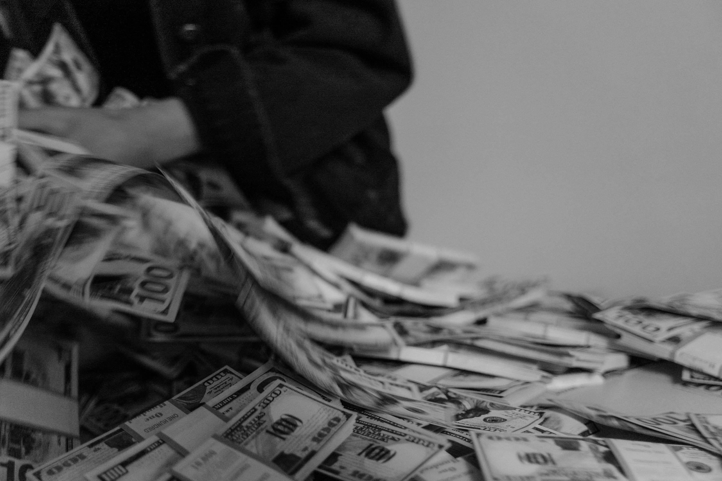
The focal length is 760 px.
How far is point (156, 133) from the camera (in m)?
0.563
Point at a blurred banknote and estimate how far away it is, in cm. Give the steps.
Pixel: (401, 257)
Endpoints: (335, 244), (473, 270)
Apparent size = sqrt((473 - 335)^2 + (270 - 244)^2) = 140 px
Actual size: about 13.5 cm
Distance = focal length * actual size / apparent size = 760 * 13.5 / 140 = 73.3 cm
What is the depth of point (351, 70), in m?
0.654
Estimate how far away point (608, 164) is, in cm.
78.7
